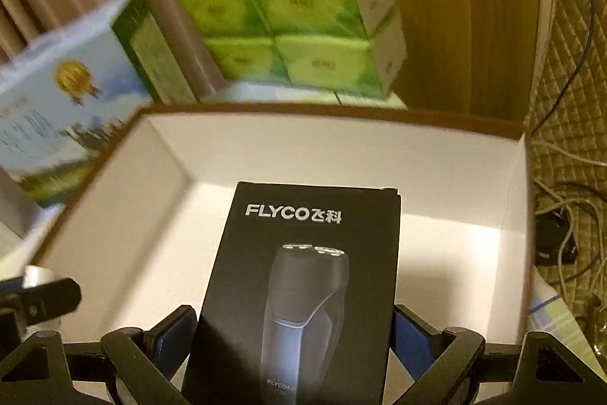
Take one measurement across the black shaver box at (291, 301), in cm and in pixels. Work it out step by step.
True size ≈ 6.9 cm
Edges: (205, 295), (392, 310)
Apparent size = √((392 − 205)² + (310 − 295)²) = 188 px
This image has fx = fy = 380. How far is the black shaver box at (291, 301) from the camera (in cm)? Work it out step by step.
Depth = focal length × true size / apparent size = 380 × 6.9 / 188 = 13.9 cm
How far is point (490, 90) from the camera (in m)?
0.71
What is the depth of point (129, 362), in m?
0.08
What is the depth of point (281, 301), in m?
0.13
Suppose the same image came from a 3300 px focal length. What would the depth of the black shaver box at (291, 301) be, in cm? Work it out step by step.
Depth = focal length × true size / apparent size = 3300 × 6.9 / 188 = 121.1 cm
